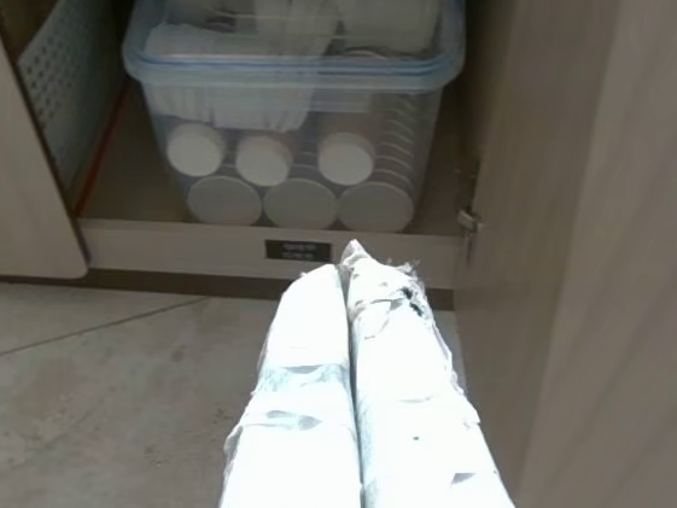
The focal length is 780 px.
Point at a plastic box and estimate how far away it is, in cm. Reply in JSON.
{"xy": [292, 42], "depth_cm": 73.9}
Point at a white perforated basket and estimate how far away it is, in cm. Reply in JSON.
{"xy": [66, 66], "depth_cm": 83.5}
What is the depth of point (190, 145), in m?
0.779
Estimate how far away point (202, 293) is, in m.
0.932
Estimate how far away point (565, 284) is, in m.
0.481
